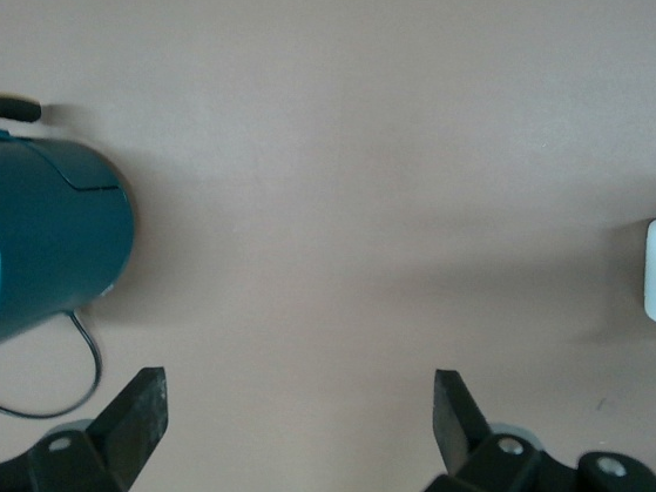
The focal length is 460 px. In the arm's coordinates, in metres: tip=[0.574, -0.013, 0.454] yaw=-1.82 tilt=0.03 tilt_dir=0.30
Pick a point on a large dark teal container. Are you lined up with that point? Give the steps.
Large dark teal container: pixel (41, 227)
Going straight down, the gripper lands at: (327, 251)
Error right in the image ≈ -0.270 m
Error up in the image ≈ 0.049 m
Image right, in the arm's axes = (cos(yaw), sin(yaw)) = (cos(-1.82), sin(-1.82)) = (-0.247, -0.969)
Image up, in the arm's axes = (-sin(yaw), cos(yaw)) = (0.969, -0.247)
Move = error right * image right + error up * image up = -0.270 * (-0.247, -0.969) + 0.049 * (0.969, -0.247) = (0.114, 0.250) m
Target = tip + move = (0.574, -0.013) + (0.114, 0.250) = (0.688, 0.237) m
Distance to move = sqrt(0.114^2 + 0.250^2) = 0.275 m
Lined up (within 0.02 m)? 0.275 >= 0.02, so no
